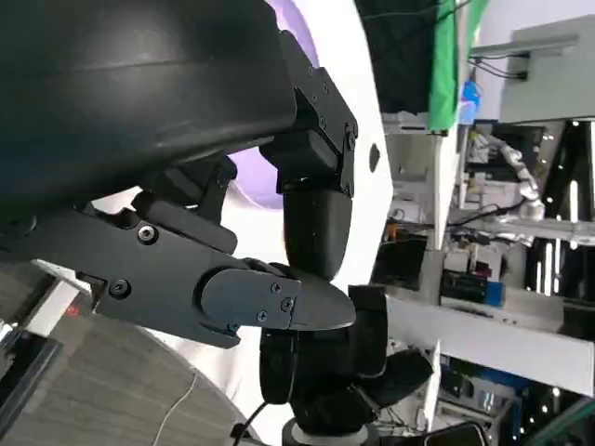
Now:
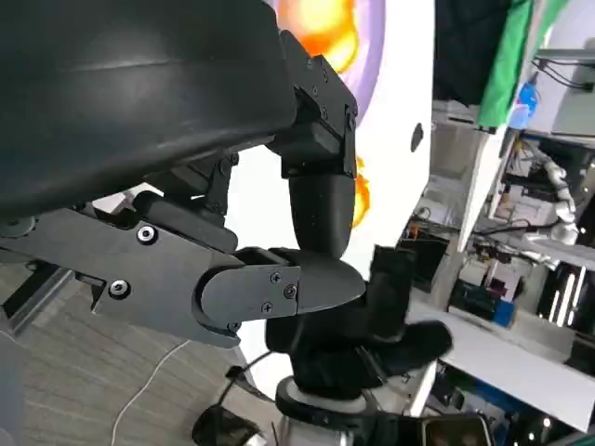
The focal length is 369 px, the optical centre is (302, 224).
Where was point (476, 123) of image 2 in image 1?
[427, 128]
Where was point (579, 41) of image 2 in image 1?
[506, 35]
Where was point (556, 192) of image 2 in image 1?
[516, 174]
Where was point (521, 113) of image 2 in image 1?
[467, 110]
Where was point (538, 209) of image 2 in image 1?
[504, 189]
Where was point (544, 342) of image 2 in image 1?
[537, 314]
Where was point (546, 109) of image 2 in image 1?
[489, 99]
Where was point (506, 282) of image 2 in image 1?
[489, 263]
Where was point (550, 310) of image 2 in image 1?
[536, 282]
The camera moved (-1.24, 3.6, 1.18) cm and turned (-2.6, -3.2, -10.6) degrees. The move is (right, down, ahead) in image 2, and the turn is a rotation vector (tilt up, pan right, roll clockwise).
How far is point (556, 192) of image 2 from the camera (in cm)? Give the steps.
In image 1: (516, 174)
Lens distortion: small
With the camera's turn undone = (516, 174) rotated by (2.6, 3.2, 10.6) degrees = (553, 199)
Disparity in y = 199 - 192 = 7 px, too small to triangulate
Estimated depth ≈ 235.0 cm
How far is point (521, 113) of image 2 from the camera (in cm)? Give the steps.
In image 1: (467, 110)
Lens distortion: small
With the camera's turn undone = (467, 110) rotated by (2.6, 3.2, 10.6) degrees = (516, 124)
Disparity in y = 124 - 113 = 11 px
Pixels from centre = 124 - 224 = -100 px
Depth = (focal length * move down - pixels from centre * move ahead) / disparity = (369 * 3.6 - (-100) * 1.18) / 11 = (1328.4 - (-118)) / 11 = 1446.4 / 11 = 131.5 cm
